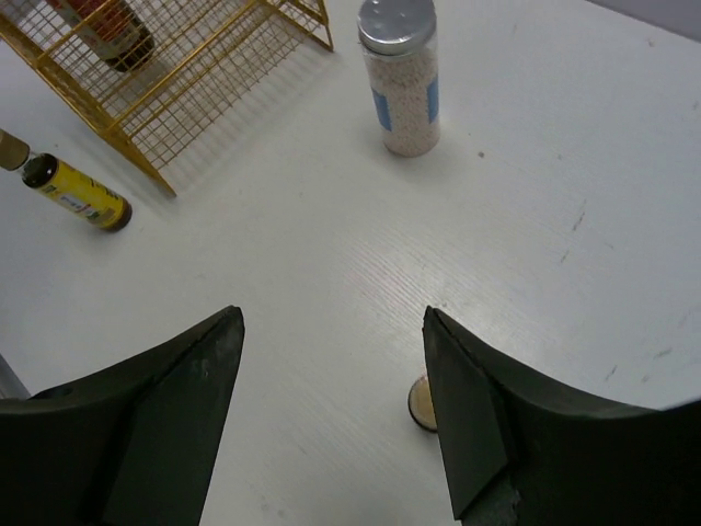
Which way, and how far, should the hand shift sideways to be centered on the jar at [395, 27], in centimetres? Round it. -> 4 cm right or so.
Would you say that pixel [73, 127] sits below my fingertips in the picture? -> No.
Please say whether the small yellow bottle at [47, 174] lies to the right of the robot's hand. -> no
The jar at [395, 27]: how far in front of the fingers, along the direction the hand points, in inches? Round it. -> Something like 10 in.
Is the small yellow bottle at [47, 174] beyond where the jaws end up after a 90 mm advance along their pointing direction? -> yes
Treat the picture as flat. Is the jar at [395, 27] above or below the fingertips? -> The jar at [395, 27] appears above the fingertips in the picture.
